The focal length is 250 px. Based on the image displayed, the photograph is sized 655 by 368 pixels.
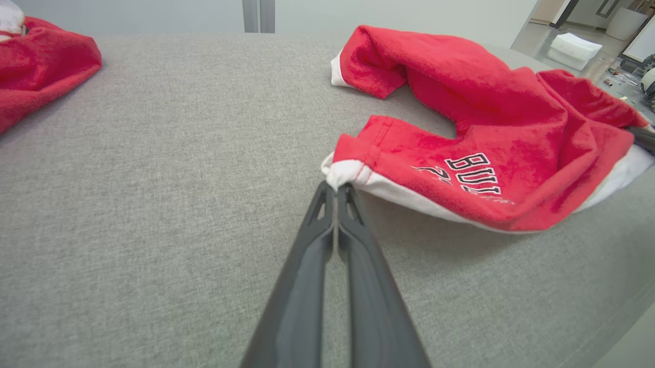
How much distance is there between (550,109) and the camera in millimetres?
173

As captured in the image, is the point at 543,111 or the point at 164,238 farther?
the point at 543,111

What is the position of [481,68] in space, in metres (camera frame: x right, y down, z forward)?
(0.118, -0.083, 0.188)

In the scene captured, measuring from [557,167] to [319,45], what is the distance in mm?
294

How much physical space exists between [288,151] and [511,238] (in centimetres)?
17.1

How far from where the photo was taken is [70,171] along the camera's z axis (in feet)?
0.47

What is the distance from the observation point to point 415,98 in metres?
0.26

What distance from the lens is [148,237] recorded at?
128 millimetres

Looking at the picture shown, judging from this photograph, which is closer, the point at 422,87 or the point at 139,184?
the point at 139,184

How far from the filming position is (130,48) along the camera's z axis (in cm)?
26.1

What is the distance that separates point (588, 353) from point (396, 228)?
0.465ft

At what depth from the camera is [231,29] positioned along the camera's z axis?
1.971 ft

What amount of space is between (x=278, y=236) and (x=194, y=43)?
0.913 feet

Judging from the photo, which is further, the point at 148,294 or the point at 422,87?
the point at 422,87

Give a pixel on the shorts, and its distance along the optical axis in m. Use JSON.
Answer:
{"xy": [486, 168], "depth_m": 0.166}

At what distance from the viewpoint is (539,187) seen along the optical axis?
143 mm

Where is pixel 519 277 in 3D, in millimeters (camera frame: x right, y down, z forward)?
(125, 66, 157)

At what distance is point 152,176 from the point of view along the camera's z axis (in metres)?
0.15
